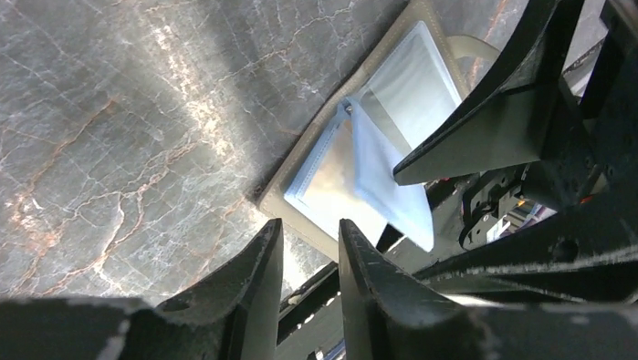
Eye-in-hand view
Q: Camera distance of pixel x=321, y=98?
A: Estimated at 22.6 cm.
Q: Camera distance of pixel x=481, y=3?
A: Estimated at 27.7 cm.
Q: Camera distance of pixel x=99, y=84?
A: Estimated at 15.6 cm.
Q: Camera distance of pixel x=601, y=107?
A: Estimated at 16.0 cm.
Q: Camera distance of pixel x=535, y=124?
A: Estimated at 19.0 cm.
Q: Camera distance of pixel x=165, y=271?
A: Estimated at 20.8 cm.
